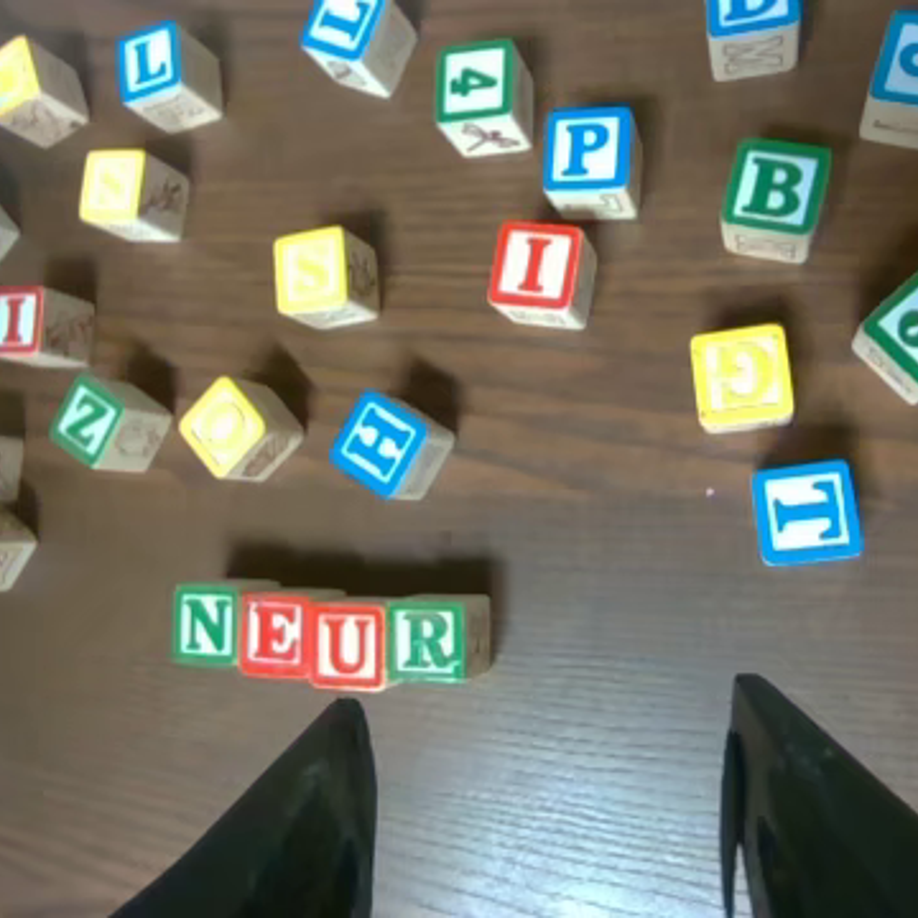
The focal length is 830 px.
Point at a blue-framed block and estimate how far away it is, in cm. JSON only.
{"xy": [819, 483], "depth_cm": 26.0}
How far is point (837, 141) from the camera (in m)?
0.296
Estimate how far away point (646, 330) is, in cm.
31.0
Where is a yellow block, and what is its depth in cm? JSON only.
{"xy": [740, 358], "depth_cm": 27.0}
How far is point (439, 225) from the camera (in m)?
0.337
